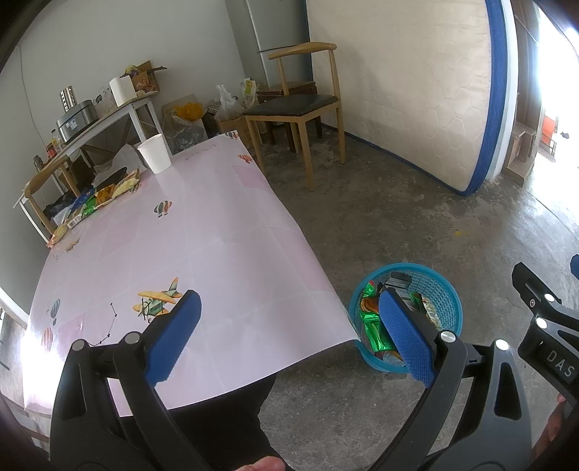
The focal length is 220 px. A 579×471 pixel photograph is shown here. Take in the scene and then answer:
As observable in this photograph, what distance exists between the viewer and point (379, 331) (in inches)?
14.34

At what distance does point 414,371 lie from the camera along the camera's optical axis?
0.212ft

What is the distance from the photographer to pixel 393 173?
3.619 ft

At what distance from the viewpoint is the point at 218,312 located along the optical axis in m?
0.174

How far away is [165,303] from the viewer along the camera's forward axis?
0.618ft

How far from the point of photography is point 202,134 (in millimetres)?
1529

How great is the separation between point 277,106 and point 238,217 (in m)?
0.904

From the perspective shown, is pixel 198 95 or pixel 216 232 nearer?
pixel 216 232

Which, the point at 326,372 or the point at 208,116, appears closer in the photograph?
the point at 326,372

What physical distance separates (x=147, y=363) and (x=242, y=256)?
164mm

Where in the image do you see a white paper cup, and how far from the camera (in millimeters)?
[155,153], 439 millimeters

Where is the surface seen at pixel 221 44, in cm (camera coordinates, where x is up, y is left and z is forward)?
(193.5, 72.2, 162.4)

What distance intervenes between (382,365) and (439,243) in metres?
0.606

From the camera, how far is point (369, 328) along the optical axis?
36.3cm

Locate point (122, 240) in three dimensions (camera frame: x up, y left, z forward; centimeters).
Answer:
(-1.6, 27.8, 29.1)

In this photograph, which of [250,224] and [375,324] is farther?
[375,324]

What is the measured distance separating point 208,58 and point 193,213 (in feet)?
7.712

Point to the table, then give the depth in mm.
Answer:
(203, 225), 270 mm

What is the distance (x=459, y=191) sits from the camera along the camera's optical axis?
0.878 metres
